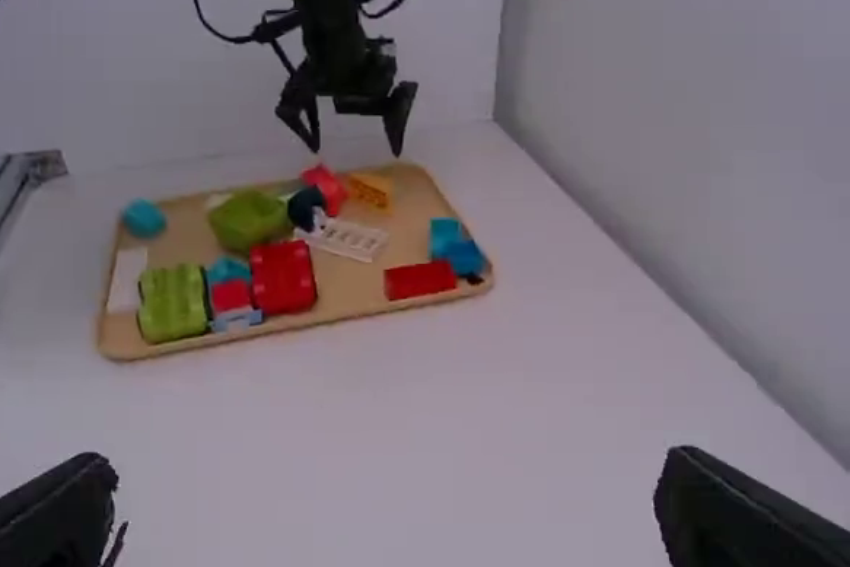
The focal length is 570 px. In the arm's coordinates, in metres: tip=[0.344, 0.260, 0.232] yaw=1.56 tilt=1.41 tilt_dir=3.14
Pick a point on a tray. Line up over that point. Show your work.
Tray: at (356, 305)
Spot straight below the gripper: below the image
Gap right in the image ≈ -0.036 m
Gap up in the image ≈ 0.367 m
Image right, in the arm's axes = (cos(yaw), sin(yaw)) = (cos(1.56), sin(1.56)) = (0.011, 1.000)
Image up, in the arm's axes = (-sin(yaw), cos(yaw)) = (-1.000, 0.011)
Move = gap right · image right + gap up · image up = -0.036 · (0.011, 1.000) + 0.367 · (-1.000, 0.011) = (-0.367, -0.032) m
Goal = tip + move = (0.344, 0.260) + (-0.367, -0.032) = (-0.023, 0.228) m
Length of the move = √((-0.367)² + (-0.032)²) = 0.368 m
Lined up already (within 0.02 m)? 0.368 ≥ 0.02, so no
